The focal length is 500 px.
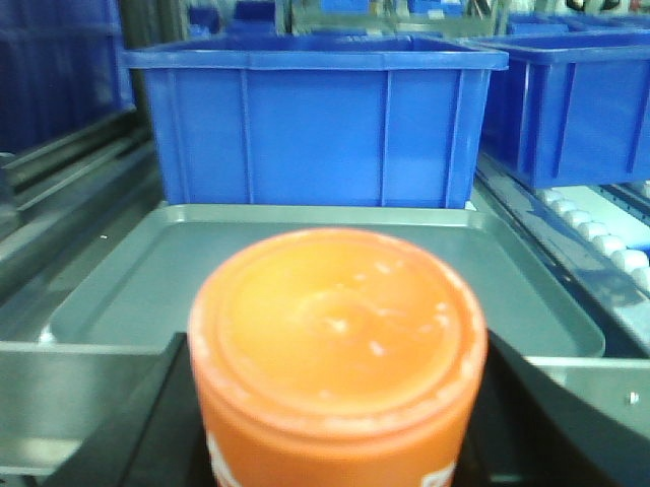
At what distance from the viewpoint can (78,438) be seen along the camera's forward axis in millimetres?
308

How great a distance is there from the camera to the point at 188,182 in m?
0.522

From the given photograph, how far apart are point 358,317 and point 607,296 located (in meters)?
0.340

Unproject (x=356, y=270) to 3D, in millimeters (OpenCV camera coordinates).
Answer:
(6, 8, 93)

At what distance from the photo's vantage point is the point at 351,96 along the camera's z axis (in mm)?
486

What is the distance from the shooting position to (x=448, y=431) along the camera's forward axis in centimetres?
7.3

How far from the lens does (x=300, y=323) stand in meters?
0.082

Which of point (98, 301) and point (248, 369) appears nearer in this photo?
point (248, 369)

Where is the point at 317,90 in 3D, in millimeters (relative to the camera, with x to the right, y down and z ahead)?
(-8, -131, 483)

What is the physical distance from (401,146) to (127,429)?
0.455 m

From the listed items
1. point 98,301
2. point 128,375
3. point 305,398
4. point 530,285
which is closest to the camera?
point 305,398

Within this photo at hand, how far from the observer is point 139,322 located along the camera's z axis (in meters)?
0.358

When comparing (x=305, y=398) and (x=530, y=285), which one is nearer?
(x=305, y=398)

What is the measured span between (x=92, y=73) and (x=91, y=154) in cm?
26.0

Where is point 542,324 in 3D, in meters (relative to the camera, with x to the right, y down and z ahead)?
(0.156, 0.070, 0.364)

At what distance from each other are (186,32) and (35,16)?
285 mm

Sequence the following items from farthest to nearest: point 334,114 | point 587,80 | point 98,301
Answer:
1. point 587,80
2. point 334,114
3. point 98,301

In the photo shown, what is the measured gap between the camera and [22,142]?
0.734m

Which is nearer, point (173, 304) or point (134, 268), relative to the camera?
point (173, 304)

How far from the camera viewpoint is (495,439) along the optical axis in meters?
0.084

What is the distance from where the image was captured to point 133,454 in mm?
74

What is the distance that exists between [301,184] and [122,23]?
2.097ft

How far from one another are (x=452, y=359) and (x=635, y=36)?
888 millimetres
